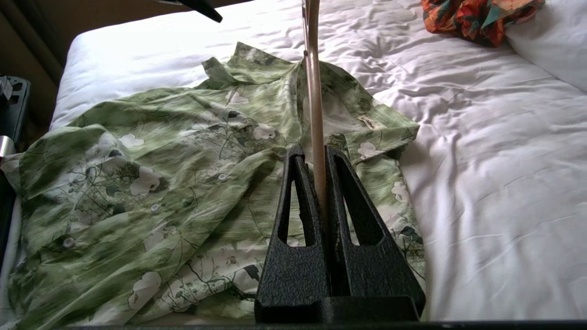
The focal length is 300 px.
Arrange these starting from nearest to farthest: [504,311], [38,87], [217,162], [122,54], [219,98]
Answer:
[504,311] < [217,162] < [219,98] < [122,54] < [38,87]

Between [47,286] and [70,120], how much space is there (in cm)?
34.3

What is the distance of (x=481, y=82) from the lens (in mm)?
617

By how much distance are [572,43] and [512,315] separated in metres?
0.60

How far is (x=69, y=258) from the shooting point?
0.36 metres

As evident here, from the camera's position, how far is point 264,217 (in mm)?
406

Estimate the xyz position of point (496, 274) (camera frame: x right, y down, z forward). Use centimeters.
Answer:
(24.2, 12.9, 34.6)

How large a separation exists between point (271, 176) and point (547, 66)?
66.4 centimetres

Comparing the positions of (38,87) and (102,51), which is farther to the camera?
(38,87)

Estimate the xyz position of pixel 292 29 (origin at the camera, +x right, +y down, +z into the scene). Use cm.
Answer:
(-0.4, -38.4, 82.0)

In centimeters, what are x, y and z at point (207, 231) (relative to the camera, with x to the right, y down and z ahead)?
(-10.8, 8.2, 37.1)

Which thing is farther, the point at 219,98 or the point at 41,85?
the point at 41,85

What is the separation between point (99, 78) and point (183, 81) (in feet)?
0.60

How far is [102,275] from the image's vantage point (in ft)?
1.12

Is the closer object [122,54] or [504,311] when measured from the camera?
[504,311]

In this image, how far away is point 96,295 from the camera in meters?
0.31

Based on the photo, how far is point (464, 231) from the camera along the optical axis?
385 mm

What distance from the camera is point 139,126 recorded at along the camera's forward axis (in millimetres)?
527

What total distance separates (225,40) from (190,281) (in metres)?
0.62

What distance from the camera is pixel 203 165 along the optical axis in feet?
1.53

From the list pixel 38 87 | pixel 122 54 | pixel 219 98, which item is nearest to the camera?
pixel 219 98

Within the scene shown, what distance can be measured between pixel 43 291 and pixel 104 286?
8.9 cm

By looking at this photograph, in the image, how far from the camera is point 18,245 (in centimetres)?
40.6
